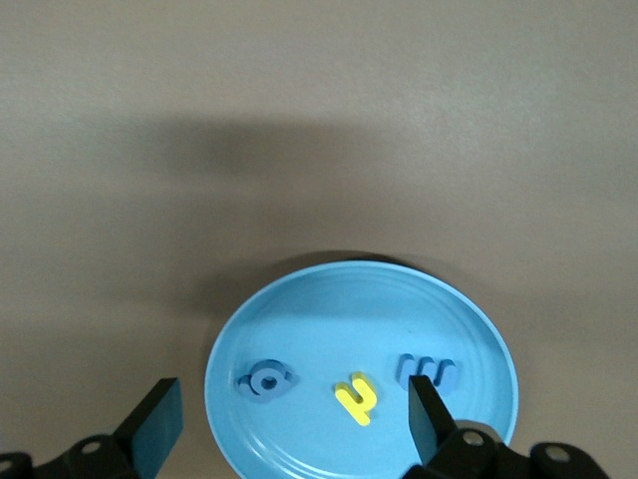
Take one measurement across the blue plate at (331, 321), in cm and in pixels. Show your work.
Actual size ≈ 18.7 cm
Opposite edges: (207, 370), (513, 370)
Apparent size = 513 − 207 = 306 px
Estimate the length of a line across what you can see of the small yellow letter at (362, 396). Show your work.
Actual size ≈ 2.4 cm
Opposite edges: (346, 410), (373, 388)
Apparent size = √((373 − 346)² + (410 − 388)²) = 35 px
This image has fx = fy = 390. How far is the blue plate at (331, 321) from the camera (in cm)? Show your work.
Depth = focal length × actual size ÷ apparent size = 390 × 18.7 ÷ 306 = 23.8 cm
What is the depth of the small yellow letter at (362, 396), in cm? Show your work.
Depth = focal length × actual size ÷ apparent size = 390 × 2.4 ÷ 35 = 26.7 cm
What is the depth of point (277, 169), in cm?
23.2
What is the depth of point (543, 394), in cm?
25.9
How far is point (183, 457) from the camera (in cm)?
29.4
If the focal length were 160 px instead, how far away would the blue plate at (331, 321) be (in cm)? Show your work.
Depth = focal length × actual size ÷ apparent size = 160 × 18.7 ÷ 306 = 9.8 cm
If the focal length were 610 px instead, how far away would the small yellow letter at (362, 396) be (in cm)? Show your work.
Depth = focal length × actual size ÷ apparent size = 610 × 2.4 ÷ 35 = 41.8 cm
